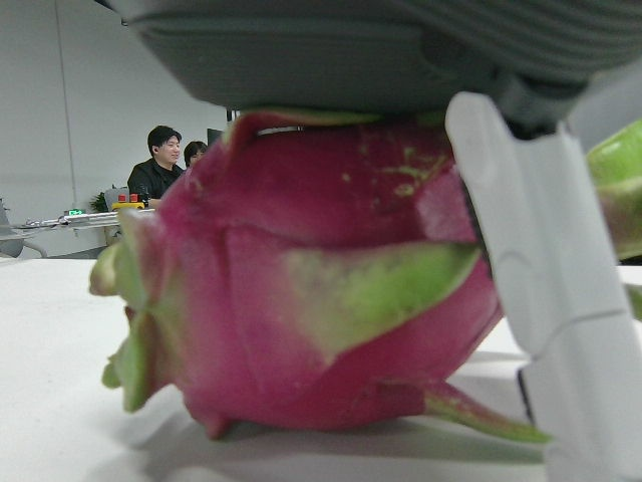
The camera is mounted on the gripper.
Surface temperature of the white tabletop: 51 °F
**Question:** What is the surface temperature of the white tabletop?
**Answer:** The white tabletop's surface temperature is 51 °F.

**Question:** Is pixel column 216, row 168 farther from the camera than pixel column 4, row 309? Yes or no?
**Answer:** no

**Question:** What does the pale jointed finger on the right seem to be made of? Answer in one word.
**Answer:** Plastic

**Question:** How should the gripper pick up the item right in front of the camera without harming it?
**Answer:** Grip it gently around its wide middle so that the skin isn't bruised and the soft scales don't snap off.

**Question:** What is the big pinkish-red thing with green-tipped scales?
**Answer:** A dragon fruit

